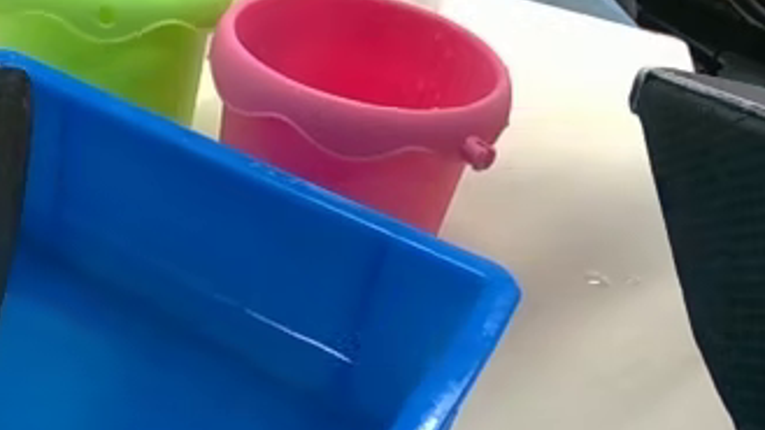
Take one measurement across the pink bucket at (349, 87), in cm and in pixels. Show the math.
Real span ≈ 10.4 cm
Opposite edges: (216, 33), (491, 146)
Apparent span = √((491 − 216)² + (146 − 33)²) = 297 px
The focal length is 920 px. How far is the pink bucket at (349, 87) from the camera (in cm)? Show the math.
Depth = focal length × real span ÷ apparent span = 920 × 10.4 ÷ 297 = 32.2 cm
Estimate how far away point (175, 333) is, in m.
0.297
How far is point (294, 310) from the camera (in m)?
0.276
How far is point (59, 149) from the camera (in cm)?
30.3
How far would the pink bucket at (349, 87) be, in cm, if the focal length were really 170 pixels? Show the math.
Depth = focal length × real span ÷ apparent span = 170 × 10.4 ÷ 297 = 6.0 cm
